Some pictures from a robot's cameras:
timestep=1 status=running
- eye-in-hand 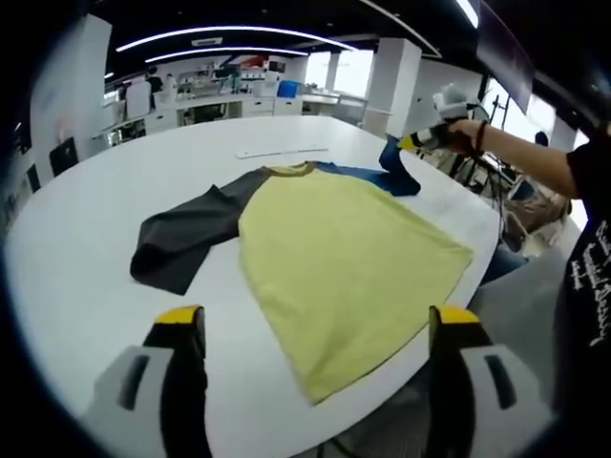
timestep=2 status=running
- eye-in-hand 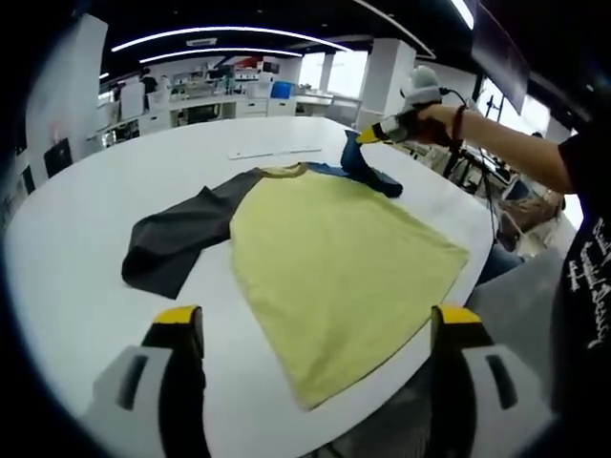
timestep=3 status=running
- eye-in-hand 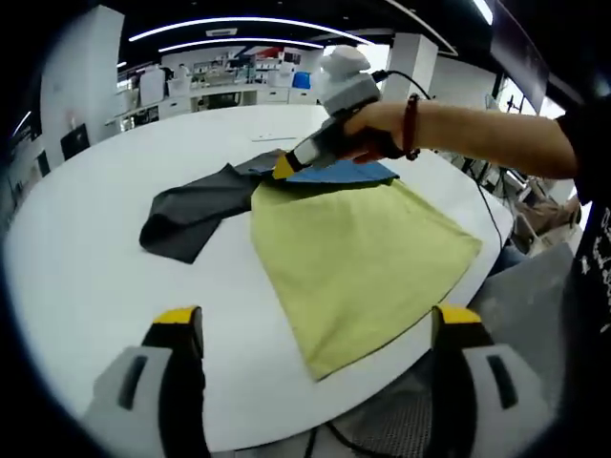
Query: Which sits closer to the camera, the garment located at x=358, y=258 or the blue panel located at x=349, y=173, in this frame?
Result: The garment.
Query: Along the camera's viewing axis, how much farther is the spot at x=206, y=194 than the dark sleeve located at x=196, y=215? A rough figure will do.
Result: Roughly 4 centimeters.
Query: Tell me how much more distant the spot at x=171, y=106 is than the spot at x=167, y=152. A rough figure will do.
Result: Roughly 105 centimeters.
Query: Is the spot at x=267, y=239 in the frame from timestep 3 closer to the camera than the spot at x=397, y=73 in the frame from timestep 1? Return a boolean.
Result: True
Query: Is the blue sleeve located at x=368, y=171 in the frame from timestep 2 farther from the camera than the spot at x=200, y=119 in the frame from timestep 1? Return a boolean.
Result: False
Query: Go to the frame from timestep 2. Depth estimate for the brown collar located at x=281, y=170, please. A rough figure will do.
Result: Roughly 45 centimeters.
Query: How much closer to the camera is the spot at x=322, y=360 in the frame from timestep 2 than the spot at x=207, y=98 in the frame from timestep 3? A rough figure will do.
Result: 217 centimeters.
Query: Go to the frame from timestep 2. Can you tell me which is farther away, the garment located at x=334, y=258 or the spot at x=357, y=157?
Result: The spot at x=357, y=157.
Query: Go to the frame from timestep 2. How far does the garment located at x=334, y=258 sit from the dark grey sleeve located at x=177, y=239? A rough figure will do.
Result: Roughly 23 centimeters.
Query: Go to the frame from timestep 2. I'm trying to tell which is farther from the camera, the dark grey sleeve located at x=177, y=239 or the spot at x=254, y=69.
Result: The spot at x=254, y=69.
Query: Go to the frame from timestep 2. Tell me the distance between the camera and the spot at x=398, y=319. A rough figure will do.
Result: Roughly 21 centimeters.
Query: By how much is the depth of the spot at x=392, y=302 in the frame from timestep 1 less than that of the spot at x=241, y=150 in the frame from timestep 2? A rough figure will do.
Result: 32 centimeters.
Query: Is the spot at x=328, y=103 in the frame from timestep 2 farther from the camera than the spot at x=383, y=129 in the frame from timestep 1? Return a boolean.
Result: False
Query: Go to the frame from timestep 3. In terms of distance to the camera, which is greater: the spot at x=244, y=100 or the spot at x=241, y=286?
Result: The spot at x=244, y=100.
